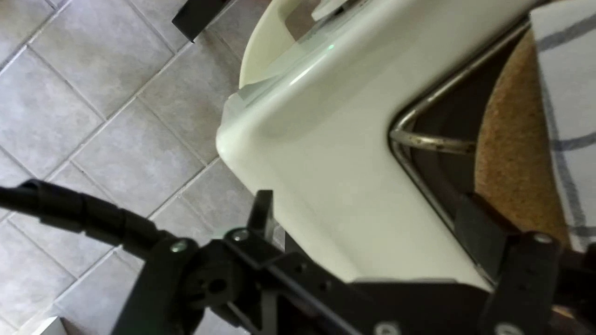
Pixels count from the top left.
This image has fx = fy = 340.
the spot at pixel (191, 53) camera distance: 104.1 cm.
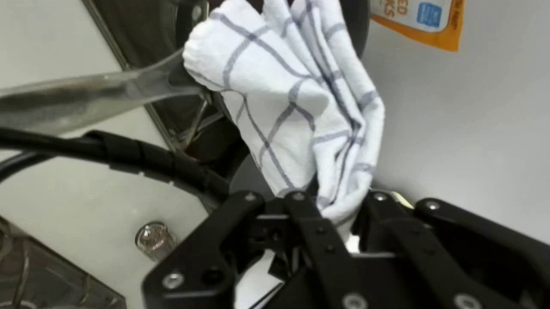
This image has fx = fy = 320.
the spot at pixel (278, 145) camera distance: 16.4 cm.
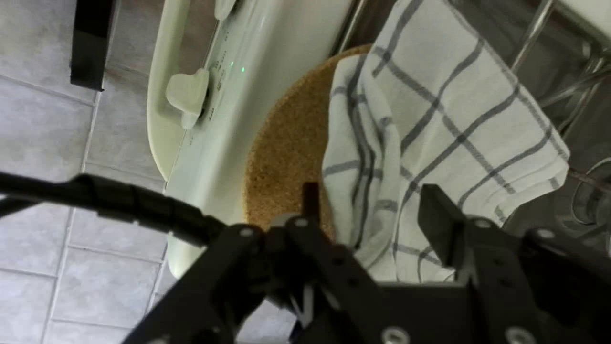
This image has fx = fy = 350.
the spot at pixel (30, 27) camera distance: 93.7 cm.
